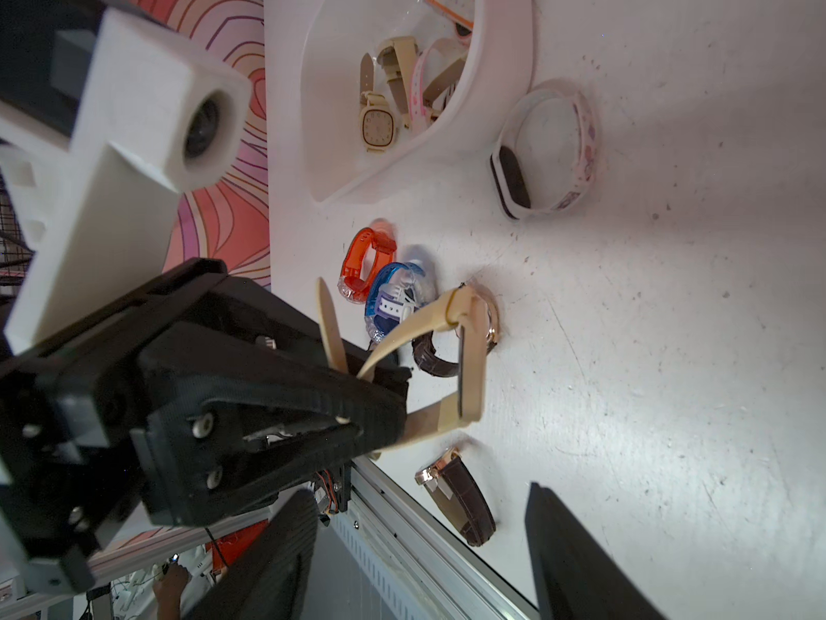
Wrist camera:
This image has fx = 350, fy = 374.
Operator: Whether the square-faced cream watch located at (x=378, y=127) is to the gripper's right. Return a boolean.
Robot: False
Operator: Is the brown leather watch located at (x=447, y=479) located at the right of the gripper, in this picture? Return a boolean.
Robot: True
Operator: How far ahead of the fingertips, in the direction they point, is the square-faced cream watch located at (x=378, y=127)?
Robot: 303 mm more.
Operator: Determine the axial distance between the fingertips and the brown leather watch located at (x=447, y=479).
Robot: Approx. 117 mm.
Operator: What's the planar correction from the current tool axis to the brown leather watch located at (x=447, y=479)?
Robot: You'd move 13 mm right and 134 mm down.
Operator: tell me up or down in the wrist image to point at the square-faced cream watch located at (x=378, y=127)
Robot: The gripper should go up.
